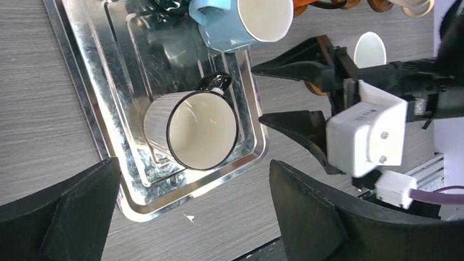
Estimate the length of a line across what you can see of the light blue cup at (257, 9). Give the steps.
Physical size ≈ 11.5 cm
Edge pixels: (198, 23), (291, 1)
Size in the image = sqrt((291 - 198)^2 + (23 - 1)^2) = 96 px
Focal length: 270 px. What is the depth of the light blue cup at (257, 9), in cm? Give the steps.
Distance from the camera = focal length * physical size / size in the image = 270 * 11.5 / 96 = 32.3 cm
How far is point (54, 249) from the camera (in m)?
0.081
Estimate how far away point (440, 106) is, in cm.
22.6
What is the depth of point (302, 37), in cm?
49.2
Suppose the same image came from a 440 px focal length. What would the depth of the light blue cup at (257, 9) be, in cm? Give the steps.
Distance from the camera = focal length * physical size / size in the image = 440 * 11.5 / 96 = 52.7 cm
